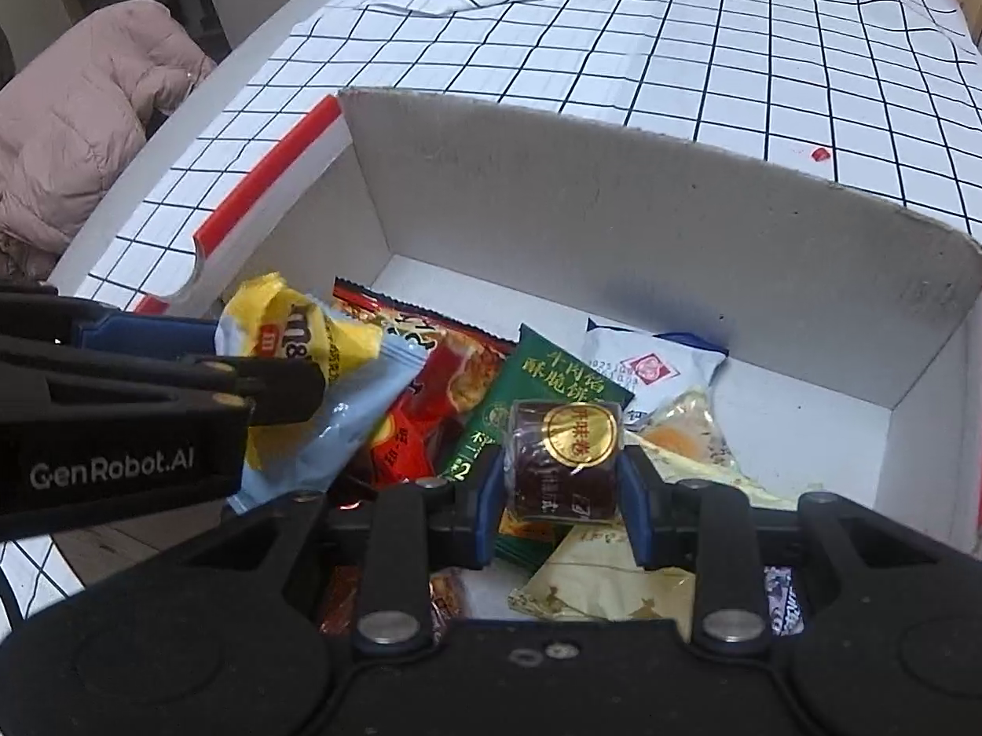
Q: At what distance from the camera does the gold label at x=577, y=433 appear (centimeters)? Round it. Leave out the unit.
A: 14
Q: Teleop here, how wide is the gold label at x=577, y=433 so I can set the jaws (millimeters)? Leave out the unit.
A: 18
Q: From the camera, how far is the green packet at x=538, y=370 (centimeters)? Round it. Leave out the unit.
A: 22
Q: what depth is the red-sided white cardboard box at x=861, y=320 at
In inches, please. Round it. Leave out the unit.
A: 8
